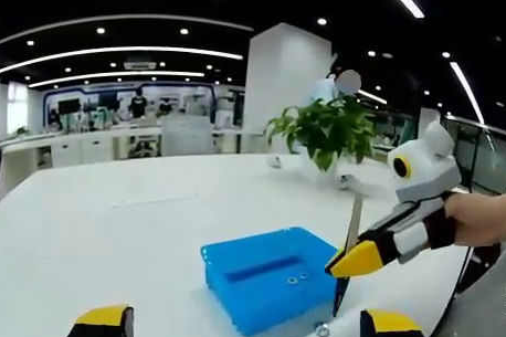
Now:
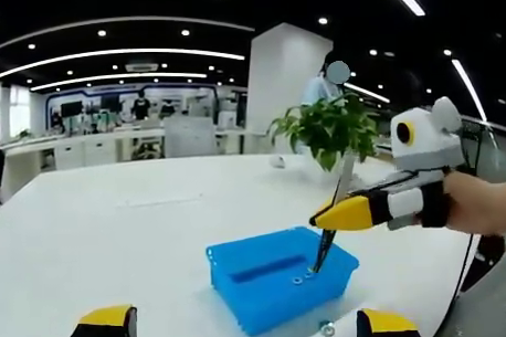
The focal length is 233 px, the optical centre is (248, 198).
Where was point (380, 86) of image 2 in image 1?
[378, 88]
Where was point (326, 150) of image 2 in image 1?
[323, 151]
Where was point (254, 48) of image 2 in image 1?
[252, 47]
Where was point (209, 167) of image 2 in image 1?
[205, 166]
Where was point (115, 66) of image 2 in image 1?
[113, 64]
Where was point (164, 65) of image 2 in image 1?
[162, 64]
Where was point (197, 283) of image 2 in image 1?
[192, 282]
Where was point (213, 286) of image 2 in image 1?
[208, 286]
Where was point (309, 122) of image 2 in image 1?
[307, 122]
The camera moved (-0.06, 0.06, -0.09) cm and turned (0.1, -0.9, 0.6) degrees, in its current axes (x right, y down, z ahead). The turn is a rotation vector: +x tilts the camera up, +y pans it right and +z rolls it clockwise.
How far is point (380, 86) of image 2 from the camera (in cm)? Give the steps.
In image 1: (378, 88)
Lens distortion: too large to triangulate
Estimated depth ≈ 418.7 cm
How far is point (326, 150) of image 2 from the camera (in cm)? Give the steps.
In image 1: (323, 151)
Lens distortion: small
Without the rotation = (323, 151) rotated by (-0.1, 0.9, -0.6) degrees = (327, 150)
Disparity in x = 327 − 326 = 1 px, too small to triangulate
Estimated depth ≈ 73.9 cm
